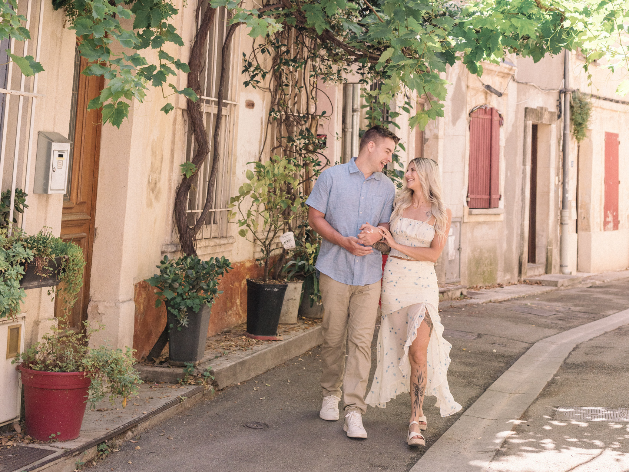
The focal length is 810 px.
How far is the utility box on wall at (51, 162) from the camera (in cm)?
481.2
